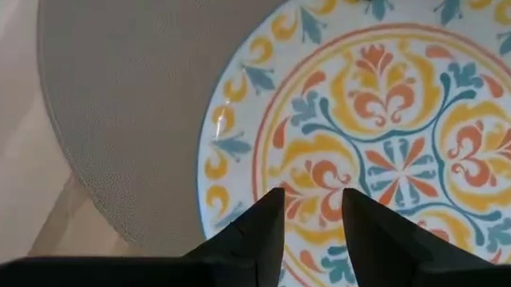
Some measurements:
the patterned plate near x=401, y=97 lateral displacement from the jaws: Right 5.0 cm.
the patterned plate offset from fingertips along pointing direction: 6.2 cm.
